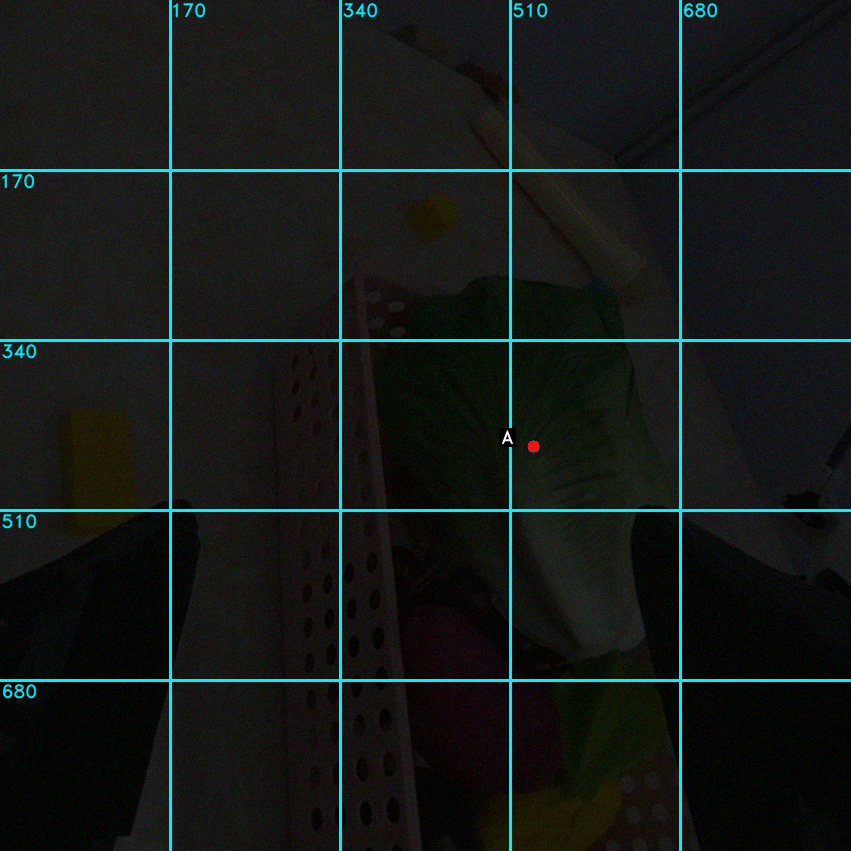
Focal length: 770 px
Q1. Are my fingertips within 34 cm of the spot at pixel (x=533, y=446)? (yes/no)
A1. yes

